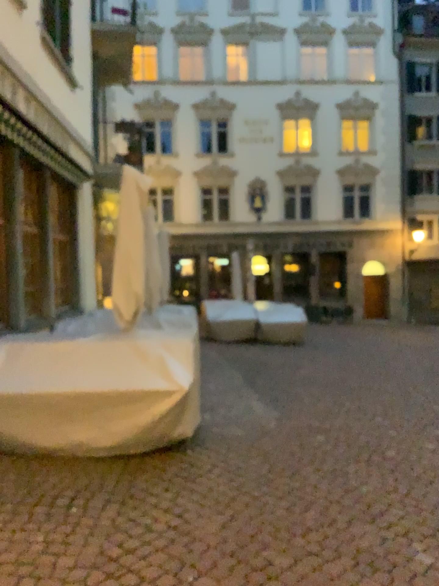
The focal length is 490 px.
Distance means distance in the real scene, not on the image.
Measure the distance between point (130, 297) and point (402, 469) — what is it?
2.65 metres

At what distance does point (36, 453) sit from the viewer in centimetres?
387

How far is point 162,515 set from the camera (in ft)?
9.74

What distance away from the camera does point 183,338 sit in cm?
427

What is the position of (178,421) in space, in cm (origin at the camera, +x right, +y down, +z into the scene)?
(-32, 108, 396)

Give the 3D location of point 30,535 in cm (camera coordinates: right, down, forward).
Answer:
(-103, 135, 269)

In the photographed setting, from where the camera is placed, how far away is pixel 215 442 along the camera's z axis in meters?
4.32

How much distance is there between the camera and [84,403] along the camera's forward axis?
151 inches

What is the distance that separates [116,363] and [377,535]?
88.0 inches

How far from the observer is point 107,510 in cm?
301

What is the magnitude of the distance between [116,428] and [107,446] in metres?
0.16

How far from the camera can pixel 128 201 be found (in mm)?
4320

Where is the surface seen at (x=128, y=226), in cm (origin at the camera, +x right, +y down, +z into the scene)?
(-79, -52, 434)

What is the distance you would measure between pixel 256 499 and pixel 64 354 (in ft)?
6.28

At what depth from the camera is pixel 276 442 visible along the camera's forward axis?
14.4 feet

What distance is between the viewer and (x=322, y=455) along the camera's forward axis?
163 inches
